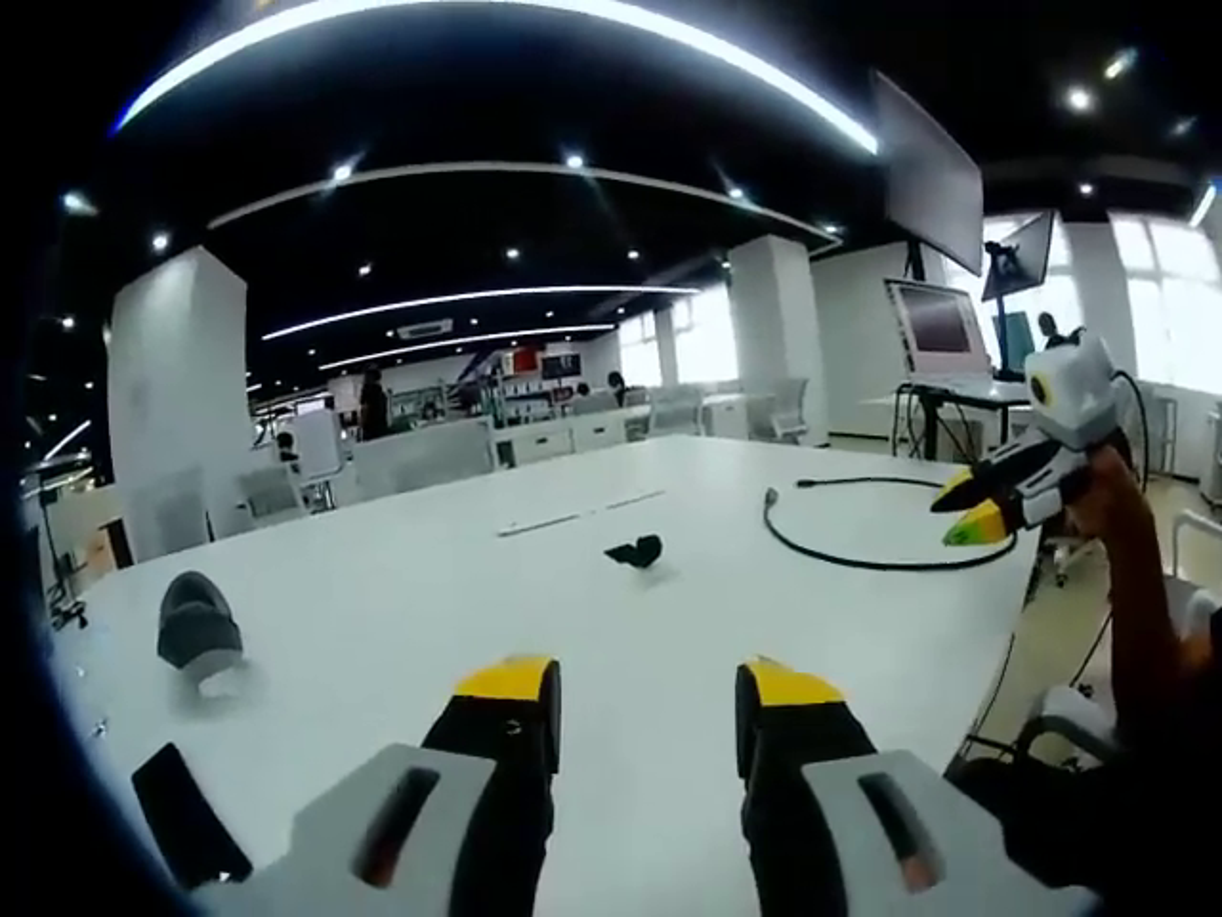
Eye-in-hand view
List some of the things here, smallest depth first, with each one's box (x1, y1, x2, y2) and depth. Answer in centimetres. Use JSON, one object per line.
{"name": "black plastic part", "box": [605, 535, 663, 569], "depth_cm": 40.9}
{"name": "office chair", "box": [649, 386, 703, 437], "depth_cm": 283.1}
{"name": "office chair", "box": [771, 378, 808, 445], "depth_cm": 350.2}
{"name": "black monitor", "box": [542, 353, 582, 380], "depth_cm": 529.9}

